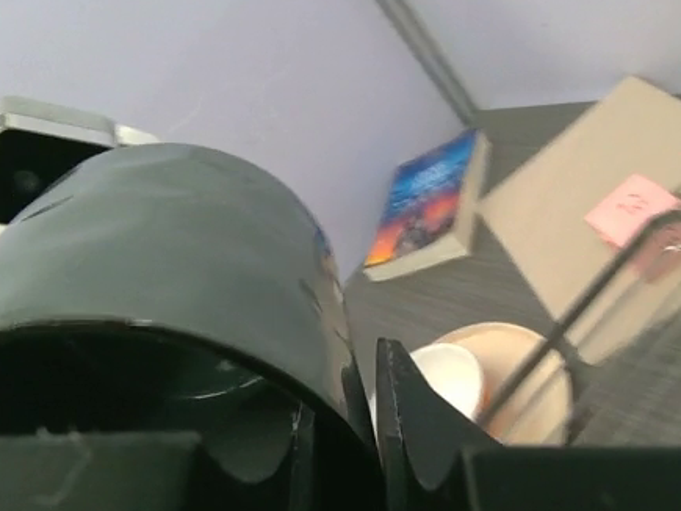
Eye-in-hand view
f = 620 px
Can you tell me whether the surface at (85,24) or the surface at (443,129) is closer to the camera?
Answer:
surface at (85,24)
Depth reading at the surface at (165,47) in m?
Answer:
0.722
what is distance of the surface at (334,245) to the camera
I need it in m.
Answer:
0.867
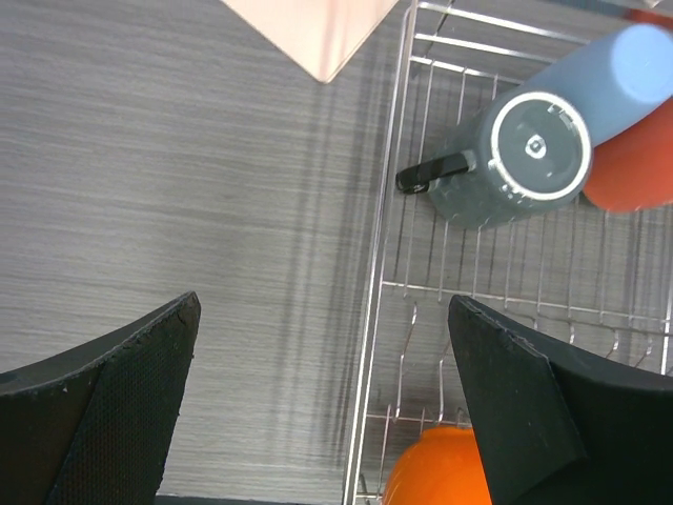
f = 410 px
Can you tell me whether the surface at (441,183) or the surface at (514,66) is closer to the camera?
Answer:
surface at (441,183)
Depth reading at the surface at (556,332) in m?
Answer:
0.380
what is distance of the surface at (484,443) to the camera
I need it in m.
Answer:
0.119
